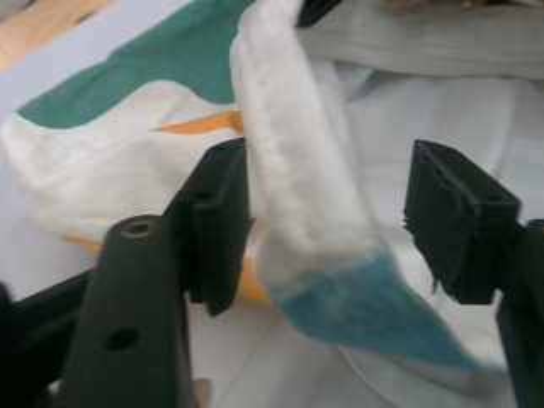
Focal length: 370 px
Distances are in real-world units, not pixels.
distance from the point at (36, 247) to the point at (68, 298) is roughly 18 centimeters
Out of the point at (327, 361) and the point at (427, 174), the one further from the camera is the point at (327, 361).
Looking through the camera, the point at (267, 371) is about 18 centimeters away.
